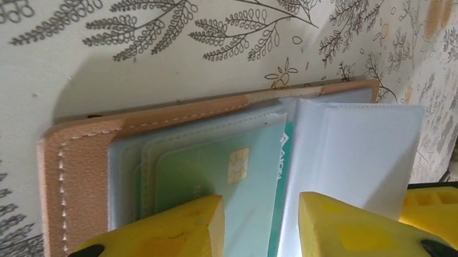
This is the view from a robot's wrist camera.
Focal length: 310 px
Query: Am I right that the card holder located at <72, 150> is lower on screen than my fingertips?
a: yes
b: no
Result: b: no
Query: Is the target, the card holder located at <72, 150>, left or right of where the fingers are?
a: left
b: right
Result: a: left
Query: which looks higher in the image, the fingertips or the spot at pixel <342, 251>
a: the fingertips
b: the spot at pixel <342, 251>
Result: a: the fingertips
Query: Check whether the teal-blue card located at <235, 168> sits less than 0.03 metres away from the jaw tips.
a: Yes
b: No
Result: a: Yes
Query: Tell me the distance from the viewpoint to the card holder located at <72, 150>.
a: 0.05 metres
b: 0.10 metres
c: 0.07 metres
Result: c: 0.07 metres
